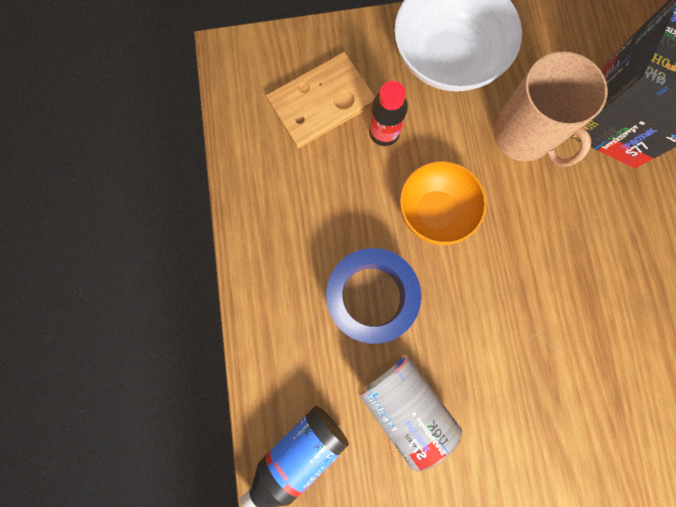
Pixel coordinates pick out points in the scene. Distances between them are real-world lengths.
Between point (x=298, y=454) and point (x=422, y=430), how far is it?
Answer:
approx. 14.0cm
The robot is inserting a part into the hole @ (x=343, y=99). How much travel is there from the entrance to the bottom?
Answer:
approx. 0.8cm
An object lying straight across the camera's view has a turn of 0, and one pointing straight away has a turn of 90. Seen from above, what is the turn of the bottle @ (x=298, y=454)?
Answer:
approx. 44 degrees
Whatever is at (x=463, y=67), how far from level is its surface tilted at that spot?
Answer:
approx. 1 degree
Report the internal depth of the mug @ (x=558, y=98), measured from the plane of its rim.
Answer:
approx. 10.9cm
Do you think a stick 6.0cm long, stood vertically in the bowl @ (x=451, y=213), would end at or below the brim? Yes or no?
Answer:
no
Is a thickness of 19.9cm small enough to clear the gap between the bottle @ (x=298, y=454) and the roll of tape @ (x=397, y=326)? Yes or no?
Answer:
no
